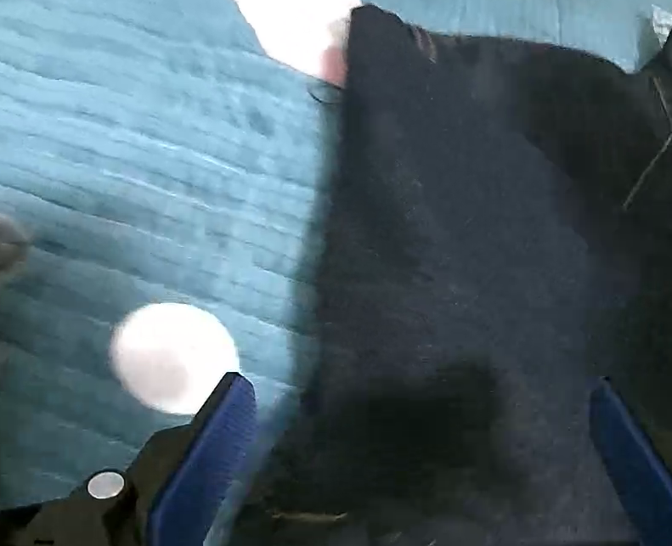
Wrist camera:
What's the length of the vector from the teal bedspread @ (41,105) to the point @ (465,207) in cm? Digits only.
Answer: 18.7
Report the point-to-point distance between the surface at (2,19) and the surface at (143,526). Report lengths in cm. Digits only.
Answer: 25.6
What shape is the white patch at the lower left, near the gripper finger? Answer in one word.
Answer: Circle
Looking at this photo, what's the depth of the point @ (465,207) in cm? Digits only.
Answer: 20.3
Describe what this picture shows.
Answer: A gripper with two blue-padded fingers is positioned over a dark piece of fabric lying on a teal, ribbed cloth surface with white round spots.
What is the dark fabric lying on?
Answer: It is lying on a teal cloth with white spots.
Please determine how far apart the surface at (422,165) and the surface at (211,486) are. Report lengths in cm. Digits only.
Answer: 15.2
